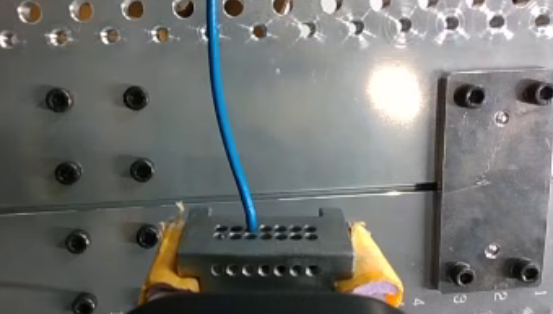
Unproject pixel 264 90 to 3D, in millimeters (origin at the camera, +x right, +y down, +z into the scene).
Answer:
(-5, -28, 207)

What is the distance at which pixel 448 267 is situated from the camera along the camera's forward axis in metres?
0.23

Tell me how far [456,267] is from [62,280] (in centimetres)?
17.7

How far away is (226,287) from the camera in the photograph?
11.3 centimetres

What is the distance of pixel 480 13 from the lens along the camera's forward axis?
211mm

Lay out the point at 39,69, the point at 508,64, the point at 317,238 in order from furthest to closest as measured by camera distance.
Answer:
the point at 508,64 → the point at 39,69 → the point at 317,238

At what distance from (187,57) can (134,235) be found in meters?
0.08

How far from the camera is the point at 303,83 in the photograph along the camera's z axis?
0.684 feet

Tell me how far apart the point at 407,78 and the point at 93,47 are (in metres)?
0.13

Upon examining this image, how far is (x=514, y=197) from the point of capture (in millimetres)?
223

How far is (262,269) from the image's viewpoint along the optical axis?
4.43 inches

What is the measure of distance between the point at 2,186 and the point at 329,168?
139 mm

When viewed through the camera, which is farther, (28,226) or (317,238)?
(28,226)

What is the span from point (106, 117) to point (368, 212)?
0.12 meters

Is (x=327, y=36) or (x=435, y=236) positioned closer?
(x=327, y=36)

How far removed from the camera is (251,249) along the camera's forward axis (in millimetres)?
113

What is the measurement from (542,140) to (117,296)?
0.654 ft

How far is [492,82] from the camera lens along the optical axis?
21.3 cm

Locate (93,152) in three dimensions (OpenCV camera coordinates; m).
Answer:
(-0.077, -0.002, 0.204)

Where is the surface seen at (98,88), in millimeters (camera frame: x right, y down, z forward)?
(-73, -28, 200)

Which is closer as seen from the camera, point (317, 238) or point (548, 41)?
point (317, 238)

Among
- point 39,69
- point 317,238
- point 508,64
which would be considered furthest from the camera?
point 508,64

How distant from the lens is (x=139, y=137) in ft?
0.67
